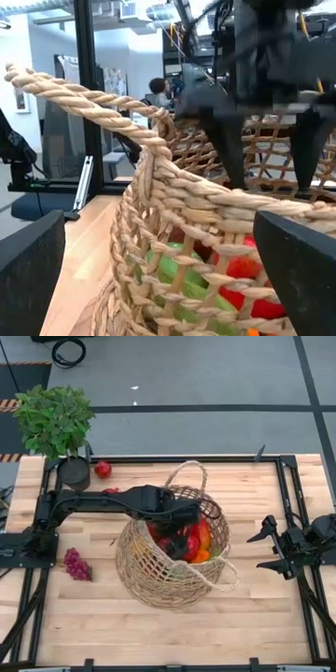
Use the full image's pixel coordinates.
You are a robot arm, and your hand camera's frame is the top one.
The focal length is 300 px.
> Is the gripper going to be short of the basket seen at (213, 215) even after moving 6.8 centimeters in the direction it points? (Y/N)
N
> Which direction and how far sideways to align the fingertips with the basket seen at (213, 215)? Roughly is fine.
right 3 centimeters
